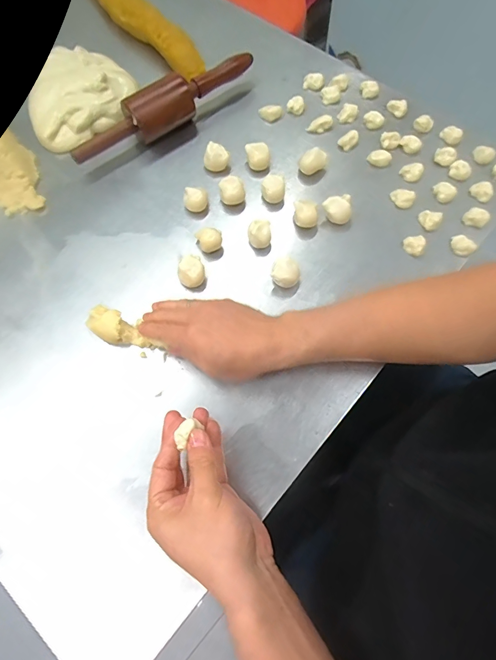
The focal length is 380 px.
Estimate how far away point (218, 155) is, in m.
0.517
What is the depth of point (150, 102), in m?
0.509
